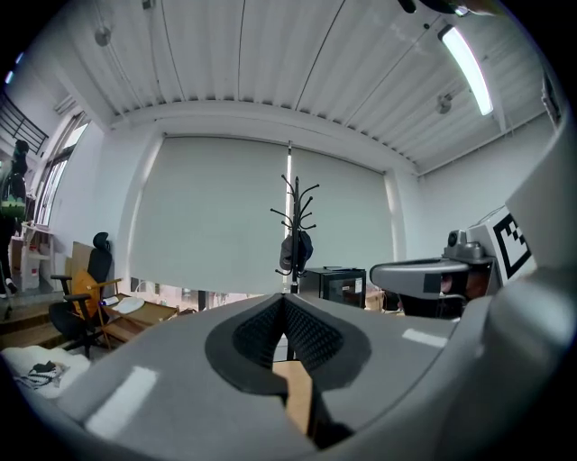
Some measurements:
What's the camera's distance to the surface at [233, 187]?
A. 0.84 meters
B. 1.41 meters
B

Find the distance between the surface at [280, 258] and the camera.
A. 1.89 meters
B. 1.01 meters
B

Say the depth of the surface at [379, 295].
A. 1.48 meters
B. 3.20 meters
A

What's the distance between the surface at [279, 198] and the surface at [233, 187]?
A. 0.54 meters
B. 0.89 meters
A

